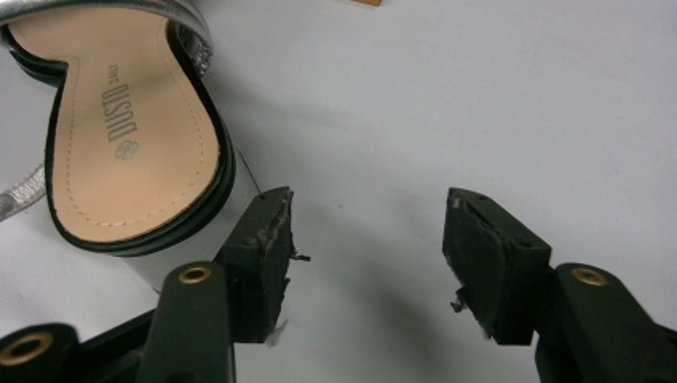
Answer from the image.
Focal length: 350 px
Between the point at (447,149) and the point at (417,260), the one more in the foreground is the point at (417,260).
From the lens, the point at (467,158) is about 16.0 cm away.
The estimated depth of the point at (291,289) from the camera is 13.7 cm.
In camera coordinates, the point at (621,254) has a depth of 14.0 cm.
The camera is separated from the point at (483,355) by 12.5 cm.
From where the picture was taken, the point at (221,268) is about 6.8 cm away.
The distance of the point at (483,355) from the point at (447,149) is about 8.8 cm.
